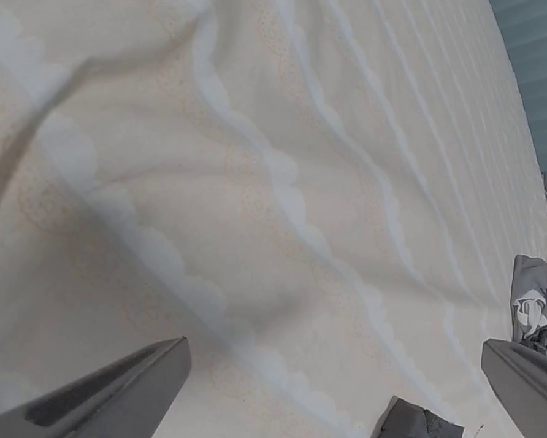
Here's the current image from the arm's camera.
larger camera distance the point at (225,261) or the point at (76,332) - The point at (225,261)
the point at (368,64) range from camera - 24.2 cm
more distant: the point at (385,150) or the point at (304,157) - The point at (385,150)
